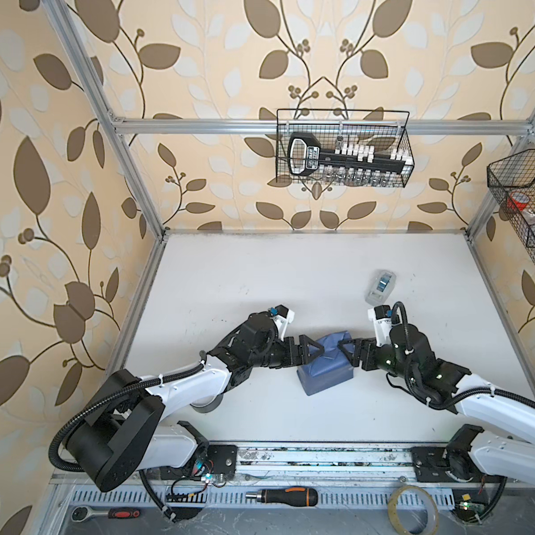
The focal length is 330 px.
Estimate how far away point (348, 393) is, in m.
0.86
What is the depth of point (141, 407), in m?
0.44
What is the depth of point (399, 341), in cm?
63.3
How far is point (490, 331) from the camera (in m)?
0.97
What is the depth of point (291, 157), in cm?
86.9
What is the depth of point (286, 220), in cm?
123.6
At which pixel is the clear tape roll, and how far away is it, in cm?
(393, 500), 71.7 cm
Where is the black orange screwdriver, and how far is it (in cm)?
(307, 496), 68.9 cm
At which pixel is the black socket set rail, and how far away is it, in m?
(346, 161), 0.855 m
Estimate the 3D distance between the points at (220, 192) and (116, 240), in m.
0.36
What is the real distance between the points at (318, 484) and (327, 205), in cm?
83.1
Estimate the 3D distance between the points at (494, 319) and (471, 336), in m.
0.12
